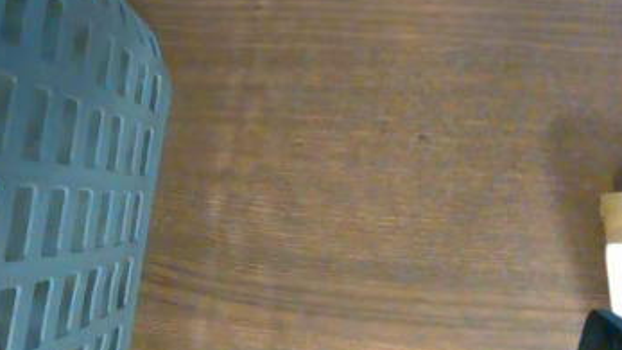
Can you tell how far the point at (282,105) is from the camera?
0.367 m
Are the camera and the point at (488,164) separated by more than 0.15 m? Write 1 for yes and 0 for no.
1
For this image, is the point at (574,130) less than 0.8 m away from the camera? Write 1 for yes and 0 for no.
1
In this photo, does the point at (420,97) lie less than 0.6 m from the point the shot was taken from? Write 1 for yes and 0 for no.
1
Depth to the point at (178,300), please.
0.367 m
